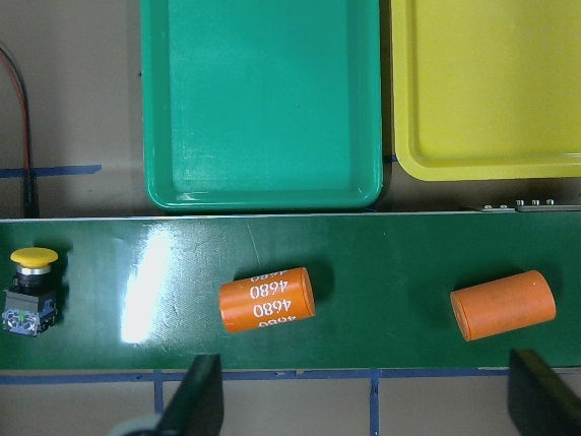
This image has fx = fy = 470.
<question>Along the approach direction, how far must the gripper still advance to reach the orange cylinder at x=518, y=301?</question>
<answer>0.267 m.</answer>
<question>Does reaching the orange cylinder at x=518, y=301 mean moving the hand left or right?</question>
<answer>Right.</answer>
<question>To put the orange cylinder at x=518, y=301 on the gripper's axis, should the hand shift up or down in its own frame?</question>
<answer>Down.</answer>
